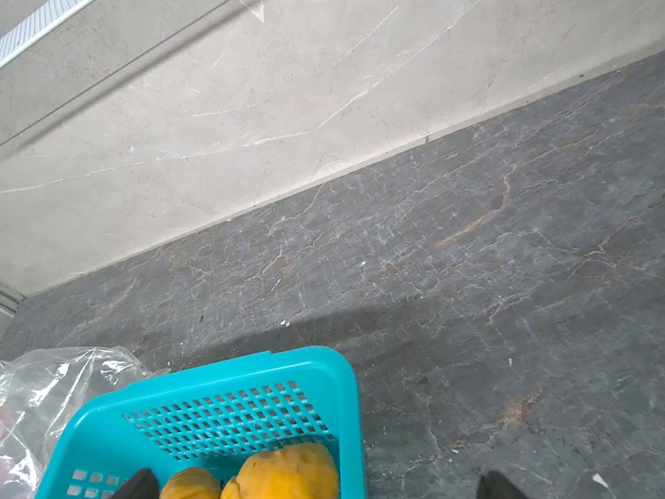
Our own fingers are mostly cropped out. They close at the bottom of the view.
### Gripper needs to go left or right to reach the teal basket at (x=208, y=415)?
Left, as far as I can tell.

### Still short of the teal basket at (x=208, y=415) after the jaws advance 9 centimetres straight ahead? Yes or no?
yes

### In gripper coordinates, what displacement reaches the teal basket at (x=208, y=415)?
It's 9.4 centimetres left, 13.0 centimetres down and 14.9 centimetres forward in the gripper's frame.

